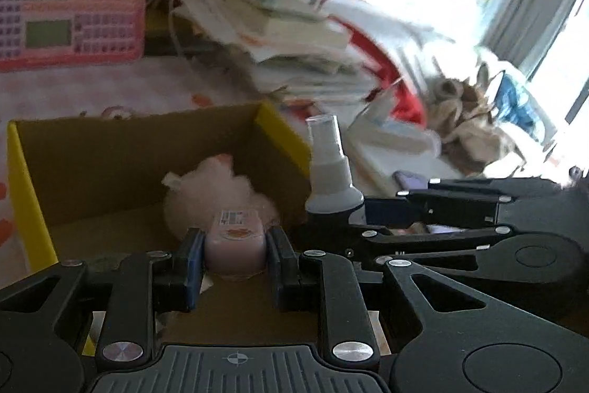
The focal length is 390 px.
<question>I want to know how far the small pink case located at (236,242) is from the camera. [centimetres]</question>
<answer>11.9 centimetres</answer>
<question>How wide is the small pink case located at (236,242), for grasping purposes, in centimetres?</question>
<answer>1.9 centimetres</answer>
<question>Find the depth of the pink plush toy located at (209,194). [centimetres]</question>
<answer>32.4 centimetres</answer>
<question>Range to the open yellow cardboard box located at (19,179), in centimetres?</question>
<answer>21.9 centimetres</answer>
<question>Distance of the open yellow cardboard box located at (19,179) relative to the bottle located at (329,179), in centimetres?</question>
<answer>18.7 centimetres</answer>
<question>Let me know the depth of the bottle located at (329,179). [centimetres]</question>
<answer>19.9 centimetres</answer>
